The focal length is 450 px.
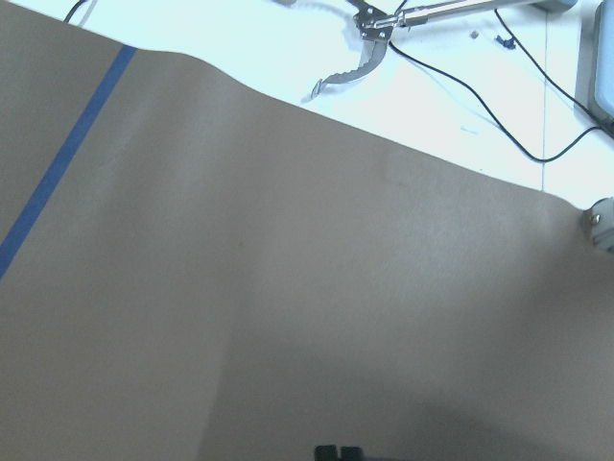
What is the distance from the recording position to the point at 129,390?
0.24 metres

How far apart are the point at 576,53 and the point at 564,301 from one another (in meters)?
0.43

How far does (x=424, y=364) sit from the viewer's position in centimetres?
27.7

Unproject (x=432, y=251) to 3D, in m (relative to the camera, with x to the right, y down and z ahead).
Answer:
(0.086, 0.012, 0.309)

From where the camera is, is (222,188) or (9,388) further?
(222,188)

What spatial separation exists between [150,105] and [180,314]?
0.15m

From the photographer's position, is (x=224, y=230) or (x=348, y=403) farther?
(x=224, y=230)

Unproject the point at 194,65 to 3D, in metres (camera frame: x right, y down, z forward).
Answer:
(-0.081, -0.120, 0.320)

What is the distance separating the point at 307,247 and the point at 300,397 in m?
0.09

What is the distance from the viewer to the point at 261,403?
24.8 centimetres

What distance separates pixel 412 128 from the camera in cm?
48.3

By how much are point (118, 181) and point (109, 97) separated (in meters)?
0.06

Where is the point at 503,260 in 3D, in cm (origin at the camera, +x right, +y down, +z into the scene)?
(13.9, 2.0, 31.8)

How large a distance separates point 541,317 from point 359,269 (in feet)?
0.43

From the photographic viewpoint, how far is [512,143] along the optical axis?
506 mm

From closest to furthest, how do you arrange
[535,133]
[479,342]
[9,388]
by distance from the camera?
[9,388] → [479,342] → [535,133]

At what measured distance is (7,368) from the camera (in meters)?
0.23

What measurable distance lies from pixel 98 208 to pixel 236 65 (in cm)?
26.0

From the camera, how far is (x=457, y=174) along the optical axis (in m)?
0.34

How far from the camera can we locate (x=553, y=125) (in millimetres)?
530

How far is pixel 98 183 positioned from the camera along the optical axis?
0.28 metres

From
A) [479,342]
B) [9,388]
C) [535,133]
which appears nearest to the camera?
[9,388]

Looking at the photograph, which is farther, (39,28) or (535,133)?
(535,133)
